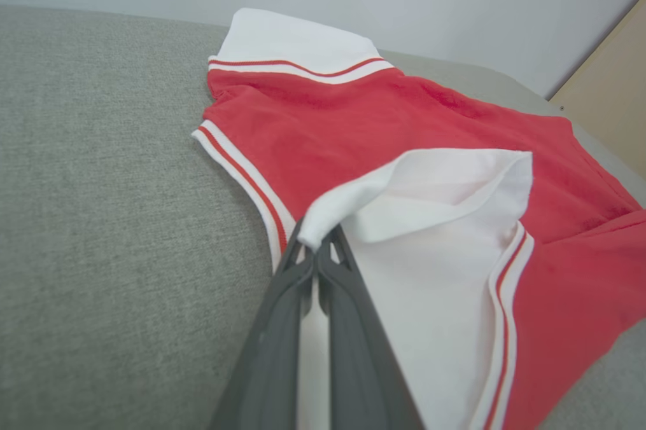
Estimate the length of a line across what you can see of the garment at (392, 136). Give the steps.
Actual span: about 30.0 cm
Opposite edges: (276, 14), (600, 354)
Apparent span = sqrt((600 - 276)^2 + (354 - 14)^2) = 470 px
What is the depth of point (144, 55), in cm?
18.7
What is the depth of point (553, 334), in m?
0.160
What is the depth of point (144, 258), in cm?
10.9
